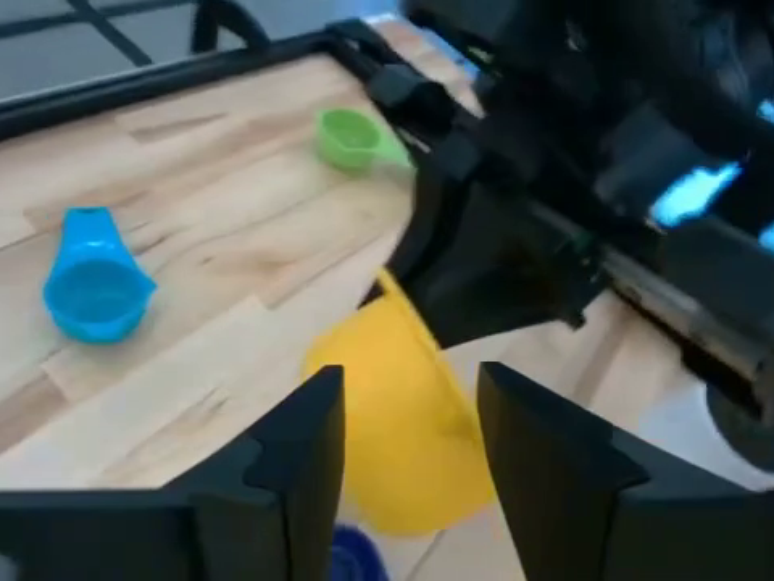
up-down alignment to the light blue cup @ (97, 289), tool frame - 62 mm down
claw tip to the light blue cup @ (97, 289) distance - 312 mm
